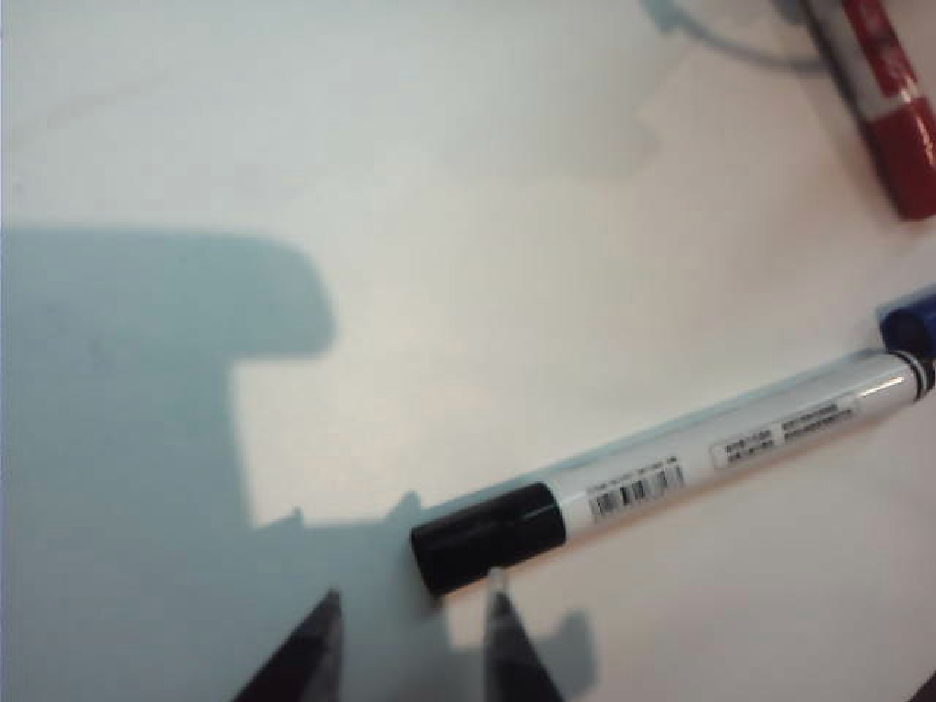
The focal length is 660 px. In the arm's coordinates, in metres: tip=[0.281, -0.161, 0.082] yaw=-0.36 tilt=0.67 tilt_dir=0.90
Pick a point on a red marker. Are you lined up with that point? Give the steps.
Red marker: at (892, 104)
Spot straight below the gripper: (379, 554)
Error right in the image: about 0.135 m
Error up in the image: about 0.120 m
Image right, in the arm's axes = (cos(yaw), sin(yaw)) = (cos(-0.36), sin(-0.36)) = (0.936, -0.352)
Image up, in the arm's axes = (-sin(yaw), cos(yaw)) = (0.352, 0.936)
Move = error right * image right + error up * image up = 0.135 * (0.936, -0.352) + 0.120 * (0.352, 0.936) = (0.169, 0.065) m
Goal = tip + move = (0.281, -0.161) + (0.169, 0.065) = (0.450, -0.096) m
Distance to move = sqrt(0.169^2 + 0.065^2) = 0.181 m
Lined up (within 0.02 m)? 0.181 >= 0.02, so no
